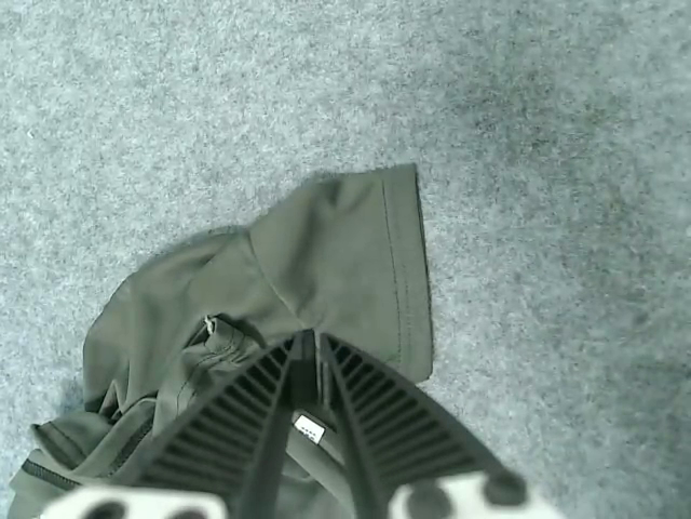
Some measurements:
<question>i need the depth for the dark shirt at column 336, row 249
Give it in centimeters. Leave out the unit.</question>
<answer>26.5</answer>
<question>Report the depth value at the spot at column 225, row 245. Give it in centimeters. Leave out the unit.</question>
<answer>26.4</answer>
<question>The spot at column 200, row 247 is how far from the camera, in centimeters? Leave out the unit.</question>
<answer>27.2</answer>
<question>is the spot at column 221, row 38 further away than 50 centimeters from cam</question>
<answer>No</answer>
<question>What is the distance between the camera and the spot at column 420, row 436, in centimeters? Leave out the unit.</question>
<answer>8.6</answer>
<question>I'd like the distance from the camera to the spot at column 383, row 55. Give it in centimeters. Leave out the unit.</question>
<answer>26.4</answer>
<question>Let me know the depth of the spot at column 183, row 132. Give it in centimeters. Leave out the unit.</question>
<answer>28.8</answer>
